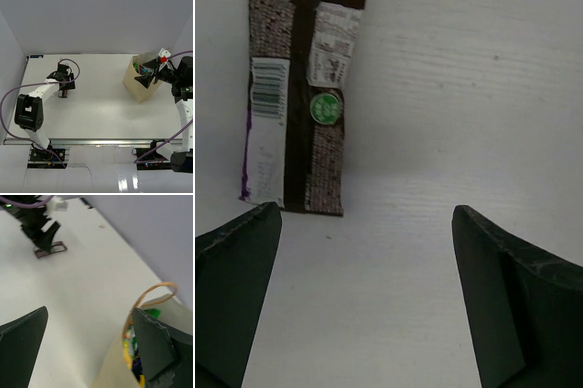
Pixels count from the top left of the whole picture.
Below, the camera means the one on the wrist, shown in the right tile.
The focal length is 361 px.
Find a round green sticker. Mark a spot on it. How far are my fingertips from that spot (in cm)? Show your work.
Where the fingertips would meet: at (364, 212), depth ~ 14.9 cm
Round green sticker: at (325, 109), depth ~ 19.2 cm
Ahead = object depth - fingertip depth = 19.2 - 14.9 = 4.3 cm
Right of the fingertips ~ -2.3 cm
Down from the fingertips ~ -5.0 cm
Straight-line distance = sqrt(ahead**2 + right**2 + down**2) = sqrt(4.3**2 + (-2.3)**2 + (-5.0)**2) = 7.0 cm
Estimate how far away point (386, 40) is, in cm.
19.9
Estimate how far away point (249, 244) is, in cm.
11.6
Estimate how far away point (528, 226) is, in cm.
23.0
